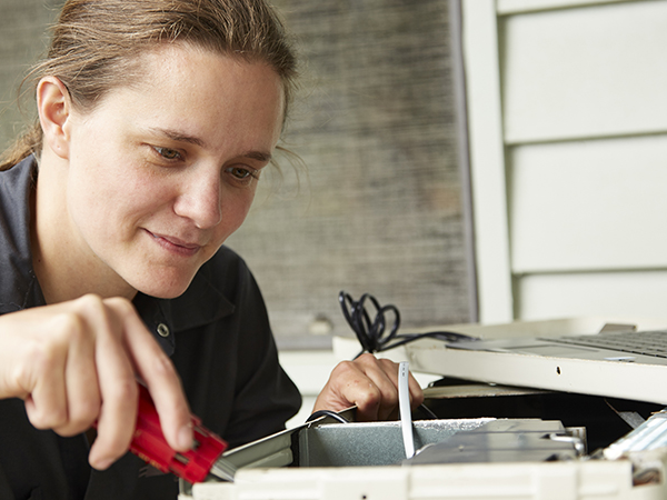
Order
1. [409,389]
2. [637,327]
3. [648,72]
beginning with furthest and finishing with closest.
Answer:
[648,72] > [637,327] > [409,389]

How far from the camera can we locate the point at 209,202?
714 millimetres

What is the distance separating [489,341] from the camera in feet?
2.93

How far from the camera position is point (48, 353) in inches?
15.7

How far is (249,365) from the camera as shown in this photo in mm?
1088

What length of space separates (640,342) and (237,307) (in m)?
0.54

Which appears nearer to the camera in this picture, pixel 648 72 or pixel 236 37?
pixel 236 37

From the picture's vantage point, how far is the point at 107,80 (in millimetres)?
779

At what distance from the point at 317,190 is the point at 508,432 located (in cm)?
114

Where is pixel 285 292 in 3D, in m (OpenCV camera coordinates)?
(-0.10, 0.09, 1.60)

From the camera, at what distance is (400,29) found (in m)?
1.52

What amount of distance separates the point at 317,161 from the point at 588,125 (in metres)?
0.54

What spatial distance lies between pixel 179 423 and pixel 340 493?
0.09 meters

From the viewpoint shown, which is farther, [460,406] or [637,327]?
[637,327]

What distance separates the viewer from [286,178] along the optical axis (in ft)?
5.23

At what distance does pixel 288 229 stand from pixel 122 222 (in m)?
0.85

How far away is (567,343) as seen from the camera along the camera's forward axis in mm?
825

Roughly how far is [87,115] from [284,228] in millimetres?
832

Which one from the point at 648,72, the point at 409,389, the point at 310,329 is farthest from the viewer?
the point at 310,329

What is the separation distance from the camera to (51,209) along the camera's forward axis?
869 millimetres

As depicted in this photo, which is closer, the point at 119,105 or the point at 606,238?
the point at 119,105

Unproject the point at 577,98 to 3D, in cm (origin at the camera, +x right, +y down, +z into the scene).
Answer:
(45, -28, 137)

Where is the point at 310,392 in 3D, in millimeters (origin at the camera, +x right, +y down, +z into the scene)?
(-46, 291, 1544)
